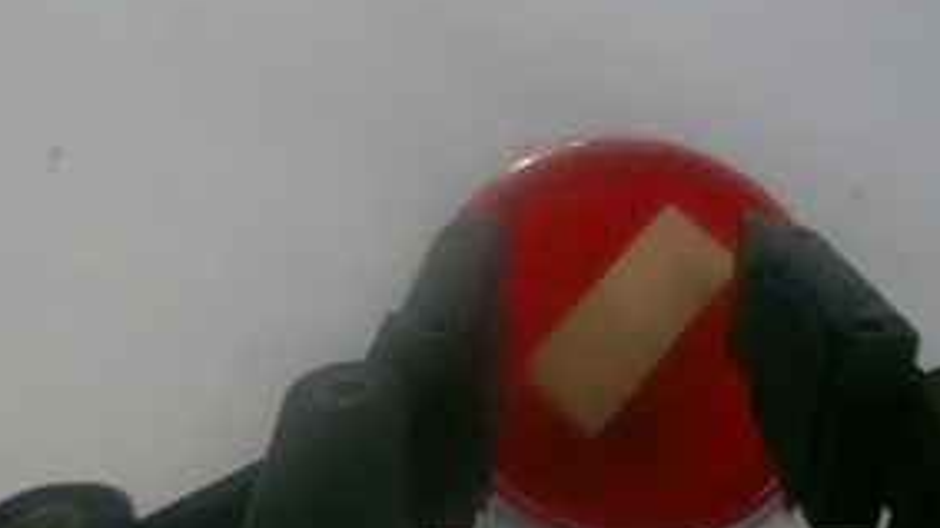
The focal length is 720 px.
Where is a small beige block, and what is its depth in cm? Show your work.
Pixel: (609, 340)
Opposite edges: (555, 405), (702, 234)
Size in the image = sqrt((702 - 555)**2 + (405 - 234)**2) = 225 px
Real size ~ 3.5 cm
Distance from the camera = focal length * real size / size in the image = 720 * 3.5 / 225 = 11.2 cm
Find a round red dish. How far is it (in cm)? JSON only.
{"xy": [649, 486], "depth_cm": 12.3}
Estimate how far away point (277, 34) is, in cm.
16.5
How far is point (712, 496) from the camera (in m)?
0.122
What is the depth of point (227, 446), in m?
0.137
